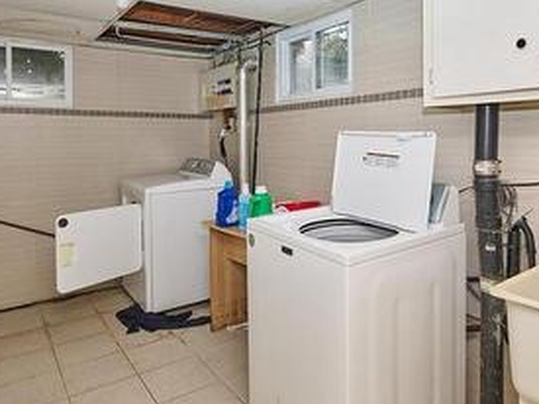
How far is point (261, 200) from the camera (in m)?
2.52
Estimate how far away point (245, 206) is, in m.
2.63
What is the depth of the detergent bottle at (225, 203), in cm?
282.9
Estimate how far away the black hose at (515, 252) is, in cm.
171.0
